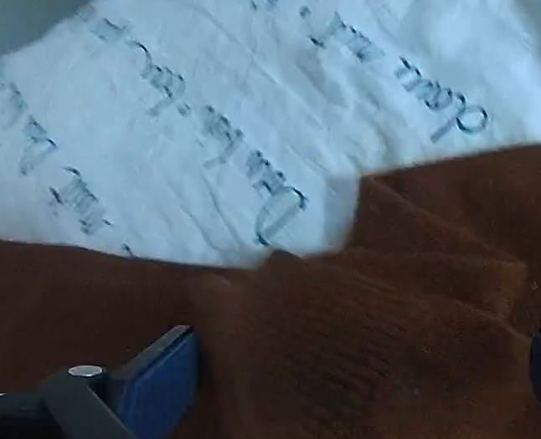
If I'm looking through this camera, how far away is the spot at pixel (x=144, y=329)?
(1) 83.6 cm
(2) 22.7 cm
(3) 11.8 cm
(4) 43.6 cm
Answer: (2)
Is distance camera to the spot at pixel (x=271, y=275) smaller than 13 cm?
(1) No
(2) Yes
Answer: (1)
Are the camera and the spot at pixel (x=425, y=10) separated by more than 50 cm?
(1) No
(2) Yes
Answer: (1)
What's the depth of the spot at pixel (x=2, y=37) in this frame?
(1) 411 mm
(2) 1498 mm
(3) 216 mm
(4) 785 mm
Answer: (4)
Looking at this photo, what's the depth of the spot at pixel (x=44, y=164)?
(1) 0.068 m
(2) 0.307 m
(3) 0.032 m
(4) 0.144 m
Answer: (2)
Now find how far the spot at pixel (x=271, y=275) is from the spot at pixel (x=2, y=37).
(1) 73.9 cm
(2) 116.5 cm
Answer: (1)
